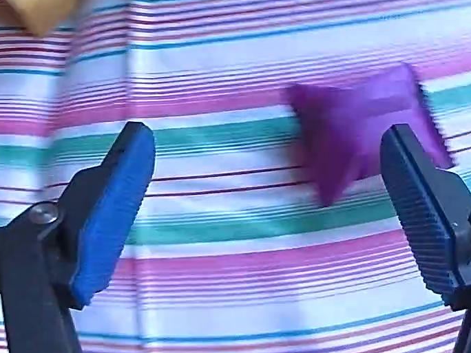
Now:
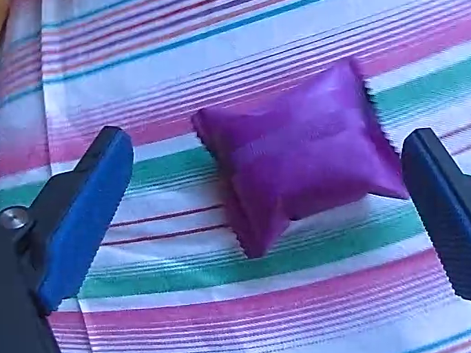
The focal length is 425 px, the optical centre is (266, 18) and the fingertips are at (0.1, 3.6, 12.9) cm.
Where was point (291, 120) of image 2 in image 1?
[370, 97]
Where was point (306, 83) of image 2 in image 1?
[374, 78]
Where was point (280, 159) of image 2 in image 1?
[360, 125]
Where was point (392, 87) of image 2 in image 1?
[435, 91]
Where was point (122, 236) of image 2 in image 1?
[196, 188]
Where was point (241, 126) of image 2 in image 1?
[330, 96]
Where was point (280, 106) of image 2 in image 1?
[358, 88]
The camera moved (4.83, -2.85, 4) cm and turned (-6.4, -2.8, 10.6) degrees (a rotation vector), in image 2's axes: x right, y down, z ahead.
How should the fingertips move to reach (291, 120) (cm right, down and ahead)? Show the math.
Same point in image 1: (370, 97)
Lens distortion: small
With the camera's turn undone = (370, 97) rotated by (6.4, 2.8, -10.6) degrees = (399, 27)
Shift in x = 399 - 291 = 108 px
Pixels from centre = 399 - 266 = 133 px
Depth = (focal length × move right - pixels from centre × move ahead) / shift = (425 × 4.83 - 133 × 4) / 108 = (2052.75 - 532) / 108 = 1520.75 / 108 = 14.1 cm
Right of the camera = (x - centre x) × depth / focal length = (291 - 266) × 14.1 / 425 = 0.8 cm
Down from the camera = (y - centre y) × depth / focal length = (120 - 18) × 14.1 / 425 = 3.4 cm
Offset = (right, down, depth) - fingertips = (0.8, 3.4, 14.1) - (0.1, 3.6, 12.9) = (0.7, -0.2, 1.2) cm
Between the fingers? maybe
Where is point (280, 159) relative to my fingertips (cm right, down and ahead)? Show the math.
Same point in image 1: (360, 125)
Lens distortion: small
With the camera's turn undone = (360, 125) rotated by (6.4, 2.8, -10.6) degrees = (394, 56)
Shift in x = 394 - 280 = 114 px
Pixels from centre = 394 - 266 = 128 px
Depth = (focal length × move right - pixels from centre × move ahead) / shift = (425 × 4.83 - 128 × 4) / 114 = (2052.75 - 512) / 114 = 1540.75 / 114 = 13.5 cm
Right of the camera ≈ 0.5 cm
Down from the camera ≈ 4.7 cm
Offset = (right, down, depth) - fingertips = (0.5, 4.7, 13.5) - (0.1, 3.6, 12.9) = (0.4, 1.1, 0.6) cm
Between the fingers? maybe
